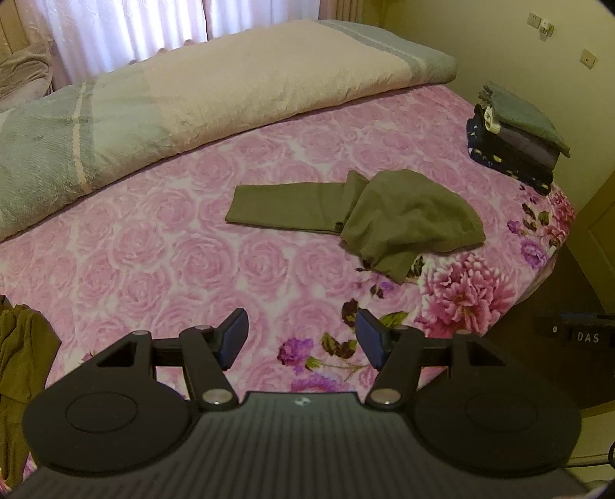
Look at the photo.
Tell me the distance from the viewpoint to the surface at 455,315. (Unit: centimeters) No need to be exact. 46 cm.
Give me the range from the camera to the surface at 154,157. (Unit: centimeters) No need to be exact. 63 cm.
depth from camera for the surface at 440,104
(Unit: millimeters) 874 mm.
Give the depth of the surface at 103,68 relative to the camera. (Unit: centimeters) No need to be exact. 109 cm.
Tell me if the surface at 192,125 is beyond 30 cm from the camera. Yep.
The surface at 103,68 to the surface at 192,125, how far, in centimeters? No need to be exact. 119 cm.
